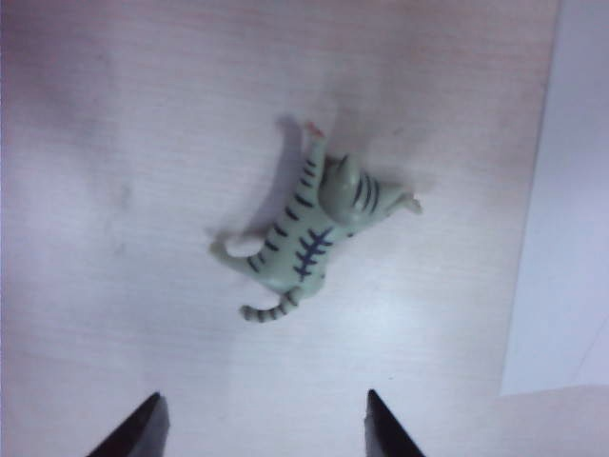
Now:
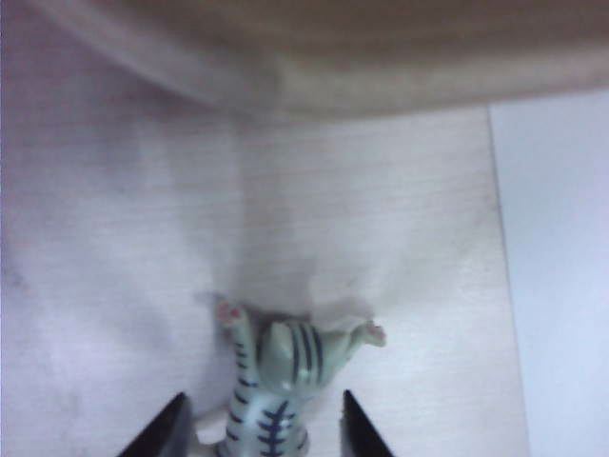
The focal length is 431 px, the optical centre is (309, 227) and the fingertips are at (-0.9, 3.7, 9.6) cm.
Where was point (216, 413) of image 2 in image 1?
[251, 236]
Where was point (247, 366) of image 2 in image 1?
[311, 185]
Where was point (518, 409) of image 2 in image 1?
[508, 289]
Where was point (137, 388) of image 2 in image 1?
[187, 194]
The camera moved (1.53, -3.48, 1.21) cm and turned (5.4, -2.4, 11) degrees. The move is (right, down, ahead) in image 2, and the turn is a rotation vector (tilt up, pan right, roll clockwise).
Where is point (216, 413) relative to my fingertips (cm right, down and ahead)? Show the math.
Same point in image 1: (251, 236)
Lens distortion: small
Without the rotation = (251, 236) rotated by (-5.4, 2.4, -11) degrees = (276, 286)
Shift in y = 286 - 413 = -127 px
Pixels from centre = 286 - 227 = 59 px
Depth = (focal length * move down - pixels from centre * move ahead) / shift = (431 * (-3.48) - 59 * 1.21) / (-127) = (-1499.88 - 71.39) / (-127) = -1571.27 / (-127) = 12.4 cm
Right of the camera = (x - centre x) * depth / focal length = (216 - 309) * 12.4 / 431 = -2.7 cm
Down from the camera = (y - centre y) * depth / focal length = (413 - 227) * 12.4 / 431 = 5.4 cm
Offset = (right, down, depth) - fingertips = (-2.7, 5.4, 12.4) - (-0.9, 3.7, 9.6) = (-1.8, 1.7, 2.8) cm
Between the fingers? no
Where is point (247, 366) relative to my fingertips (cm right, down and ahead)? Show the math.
Same point in image 1: (311, 185)
Lens distortion: small
Without the rotation = (311, 185) rotated by (-5.4, 2.4, -11) degrees = (325, 224)
Shift in y = 224 - 366 = -142 px
Pixels from centre = 224 - 227 = -3 px
Depth = (focal length * move down - pixels from centre * move ahead) / shift = (431 * (-3.48) - (-3) * 1.21) / (-142) = (-1499.88 - (-3.63)) / (-142) = -1496.25 / (-142) = 10.5 cm
Right of the camera = (x - centre x) * depth / focal length = (247 - 309) * 10.5 / 431 = -1.5 cm
Down from the camera = (y - centre y) * depth / focal length = (366 - 227) * 10.5 / 431 = 3.4 cm
Offset = (right, down, depth) - fingertips = (-1.5, 3.4, 10.5) - (-0.9, 3.7, 9.6) = (-0.6, -0.3, 0.9) cm
Between the fingers? maybe
